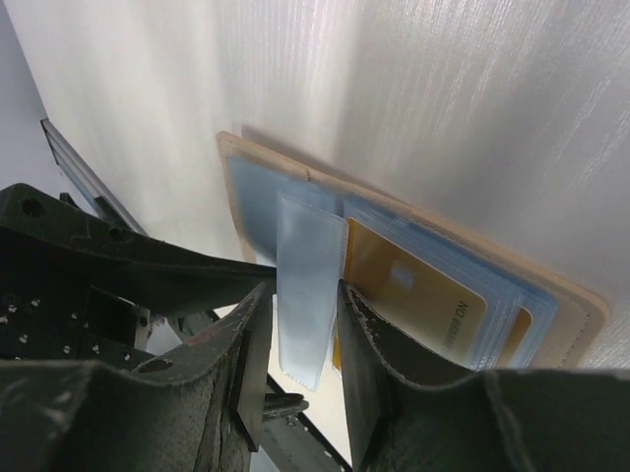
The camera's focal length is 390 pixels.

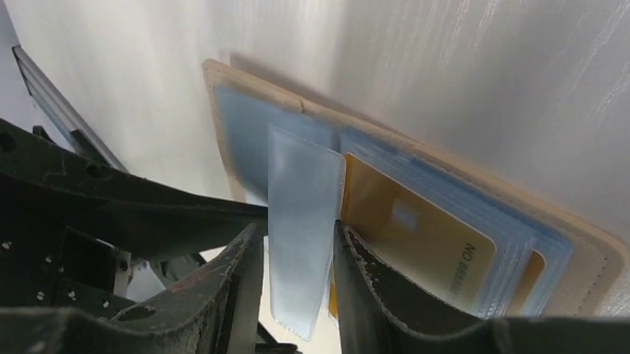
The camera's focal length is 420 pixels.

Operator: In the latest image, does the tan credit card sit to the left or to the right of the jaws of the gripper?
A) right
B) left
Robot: A)
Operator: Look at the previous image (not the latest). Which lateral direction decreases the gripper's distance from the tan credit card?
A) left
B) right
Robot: B)
